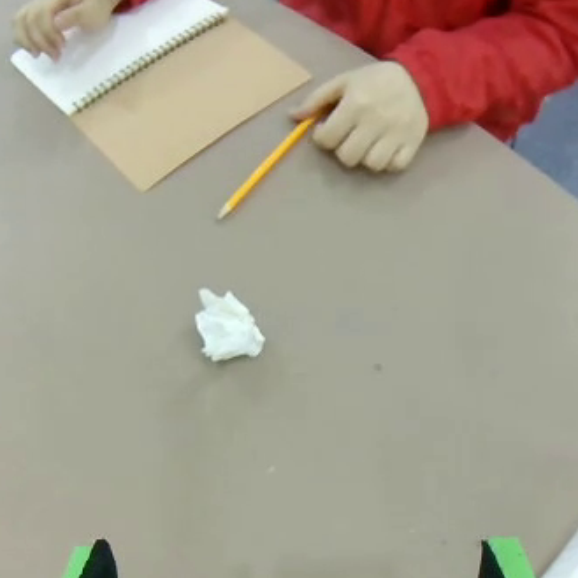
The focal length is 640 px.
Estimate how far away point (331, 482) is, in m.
0.461
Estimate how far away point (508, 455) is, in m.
0.466
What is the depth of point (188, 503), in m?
0.456
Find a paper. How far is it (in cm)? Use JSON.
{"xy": [227, 327], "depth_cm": 47.7}
